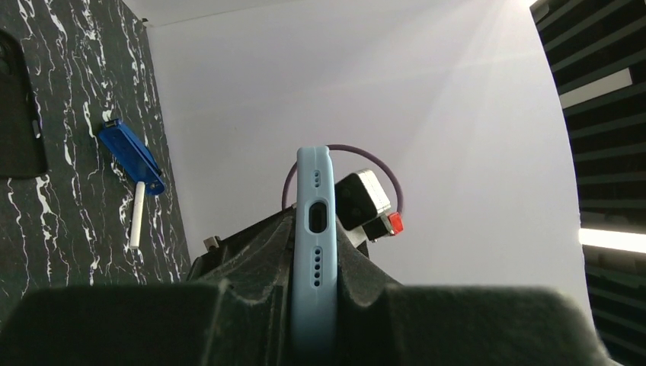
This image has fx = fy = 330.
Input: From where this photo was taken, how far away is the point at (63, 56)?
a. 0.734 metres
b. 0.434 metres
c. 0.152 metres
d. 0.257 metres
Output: b.
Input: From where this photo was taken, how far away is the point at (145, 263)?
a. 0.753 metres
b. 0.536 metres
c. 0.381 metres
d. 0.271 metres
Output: b.
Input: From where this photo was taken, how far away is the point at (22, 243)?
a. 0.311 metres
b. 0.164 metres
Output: a.
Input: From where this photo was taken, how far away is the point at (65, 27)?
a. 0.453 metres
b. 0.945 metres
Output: a.
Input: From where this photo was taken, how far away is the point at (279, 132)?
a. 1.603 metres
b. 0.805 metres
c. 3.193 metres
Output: b.
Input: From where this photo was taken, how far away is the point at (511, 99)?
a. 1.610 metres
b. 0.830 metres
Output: b.
